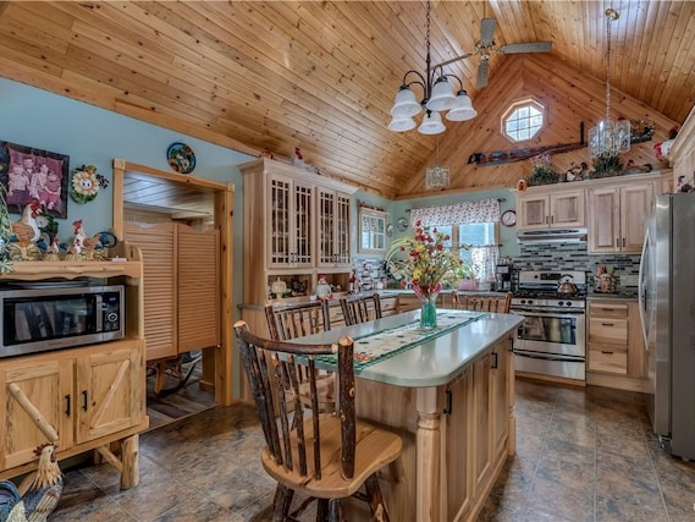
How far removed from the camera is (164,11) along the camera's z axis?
2431mm

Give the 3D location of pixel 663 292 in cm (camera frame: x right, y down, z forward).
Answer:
(225, 23, 255)

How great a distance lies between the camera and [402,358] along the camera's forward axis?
158 cm

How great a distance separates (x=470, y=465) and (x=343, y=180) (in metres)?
4.16

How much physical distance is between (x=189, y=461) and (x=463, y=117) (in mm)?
3020

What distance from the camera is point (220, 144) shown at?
11.5 feet

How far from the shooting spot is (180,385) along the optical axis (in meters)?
4.09

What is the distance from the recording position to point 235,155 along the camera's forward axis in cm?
367

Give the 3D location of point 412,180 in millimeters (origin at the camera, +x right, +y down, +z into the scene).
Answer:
(1090, -1355, 6089)

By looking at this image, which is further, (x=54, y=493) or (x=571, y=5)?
(x=571, y=5)

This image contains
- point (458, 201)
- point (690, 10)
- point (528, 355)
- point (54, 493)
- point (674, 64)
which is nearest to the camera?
point (54, 493)

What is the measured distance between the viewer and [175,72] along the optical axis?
281cm

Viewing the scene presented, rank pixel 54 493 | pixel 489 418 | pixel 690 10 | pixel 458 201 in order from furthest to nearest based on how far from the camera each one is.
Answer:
1. pixel 458 201
2. pixel 690 10
3. pixel 489 418
4. pixel 54 493

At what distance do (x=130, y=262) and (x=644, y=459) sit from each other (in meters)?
3.70

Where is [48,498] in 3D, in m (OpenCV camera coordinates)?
(-1.10, 0.87, 1.35)

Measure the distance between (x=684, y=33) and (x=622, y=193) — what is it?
1715 mm

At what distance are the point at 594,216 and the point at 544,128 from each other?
149 centimetres

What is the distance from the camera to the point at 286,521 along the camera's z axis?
5.08ft

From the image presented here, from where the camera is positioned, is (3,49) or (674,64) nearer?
(3,49)

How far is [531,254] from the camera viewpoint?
4.96 m

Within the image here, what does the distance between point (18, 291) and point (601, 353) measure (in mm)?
4992

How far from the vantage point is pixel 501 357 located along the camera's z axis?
2336mm

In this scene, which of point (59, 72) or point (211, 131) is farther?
point (211, 131)
